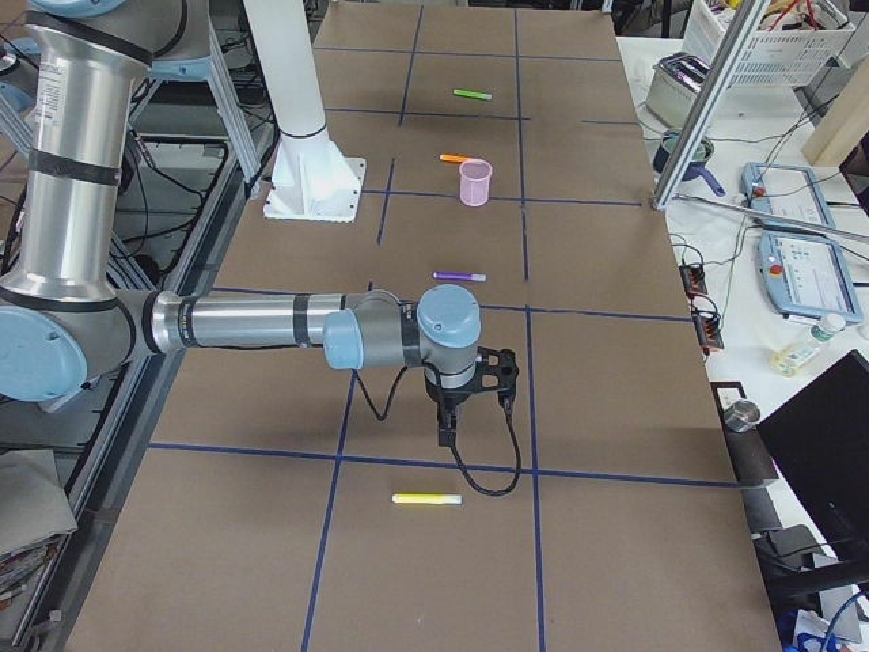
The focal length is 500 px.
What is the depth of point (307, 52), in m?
1.131
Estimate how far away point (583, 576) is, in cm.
90.1
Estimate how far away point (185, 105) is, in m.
3.255
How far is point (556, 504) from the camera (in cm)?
97.3
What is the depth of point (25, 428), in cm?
183.8
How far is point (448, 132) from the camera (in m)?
1.656
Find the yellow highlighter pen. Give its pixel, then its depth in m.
(437, 499), 0.973 m
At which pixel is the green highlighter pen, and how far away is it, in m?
(463, 93), 1.777 m
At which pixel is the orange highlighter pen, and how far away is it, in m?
(443, 156), 1.572 m
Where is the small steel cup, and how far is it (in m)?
(742, 416), 1.090 m
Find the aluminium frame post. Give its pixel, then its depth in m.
(746, 22), 1.018 m
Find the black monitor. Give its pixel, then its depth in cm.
(818, 435), 85.7 cm
